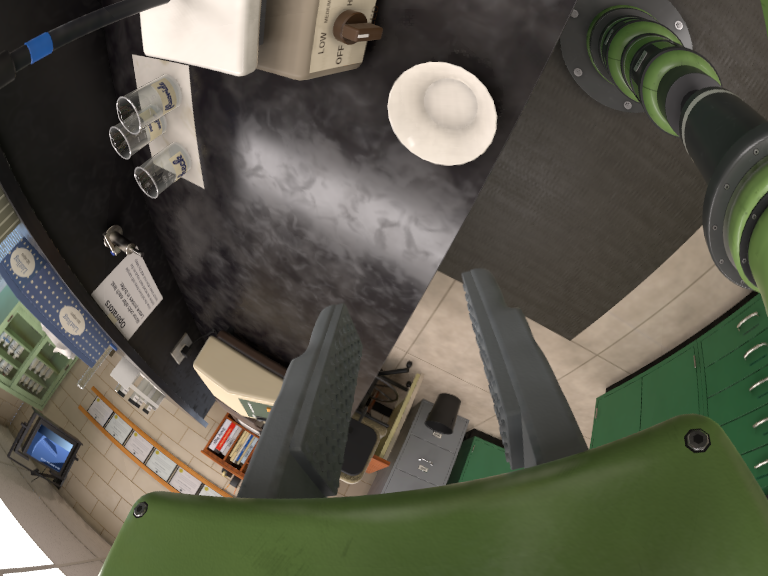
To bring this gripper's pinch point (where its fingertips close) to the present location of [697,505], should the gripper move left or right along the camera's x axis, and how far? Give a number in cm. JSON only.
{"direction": "right", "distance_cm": 2.7}

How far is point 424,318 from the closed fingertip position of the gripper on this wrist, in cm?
198.7

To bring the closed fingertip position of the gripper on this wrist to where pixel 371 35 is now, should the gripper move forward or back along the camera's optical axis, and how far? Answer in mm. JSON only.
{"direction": "forward", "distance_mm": 51}

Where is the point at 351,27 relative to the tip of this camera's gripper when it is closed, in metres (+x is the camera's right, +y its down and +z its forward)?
(-0.032, -0.174, 0.042)

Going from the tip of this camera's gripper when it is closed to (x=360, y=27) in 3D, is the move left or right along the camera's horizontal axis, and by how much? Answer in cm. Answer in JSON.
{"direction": "left", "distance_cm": 2.6}

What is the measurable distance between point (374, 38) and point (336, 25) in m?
0.028

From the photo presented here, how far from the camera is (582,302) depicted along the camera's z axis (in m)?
1.493

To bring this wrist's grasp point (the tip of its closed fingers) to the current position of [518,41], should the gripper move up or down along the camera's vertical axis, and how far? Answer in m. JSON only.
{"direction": "up", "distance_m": 0.178}

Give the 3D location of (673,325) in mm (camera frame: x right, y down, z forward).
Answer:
(1396, 181, 1314)

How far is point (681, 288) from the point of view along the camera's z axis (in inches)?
46.05

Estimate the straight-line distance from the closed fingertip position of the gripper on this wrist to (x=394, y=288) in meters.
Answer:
0.317

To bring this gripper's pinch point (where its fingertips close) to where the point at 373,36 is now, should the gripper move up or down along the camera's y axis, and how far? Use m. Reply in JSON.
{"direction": "up", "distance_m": 0.174}

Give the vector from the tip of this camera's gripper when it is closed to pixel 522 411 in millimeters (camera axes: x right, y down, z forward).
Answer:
(17, 20, -82)

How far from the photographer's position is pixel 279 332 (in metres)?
0.742

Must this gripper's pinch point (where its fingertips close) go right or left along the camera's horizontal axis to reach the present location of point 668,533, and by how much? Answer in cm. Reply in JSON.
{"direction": "right", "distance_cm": 2.2}

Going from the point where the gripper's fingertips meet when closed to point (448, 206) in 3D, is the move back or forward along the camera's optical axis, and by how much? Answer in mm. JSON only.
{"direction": "forward", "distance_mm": 188}

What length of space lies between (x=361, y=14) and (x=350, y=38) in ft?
0.078

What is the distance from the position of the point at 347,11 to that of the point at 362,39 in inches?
1.03

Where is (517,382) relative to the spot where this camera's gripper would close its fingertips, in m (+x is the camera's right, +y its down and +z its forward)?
(0.018, 0.016, -0.075)

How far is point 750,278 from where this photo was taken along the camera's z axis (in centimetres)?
18.6
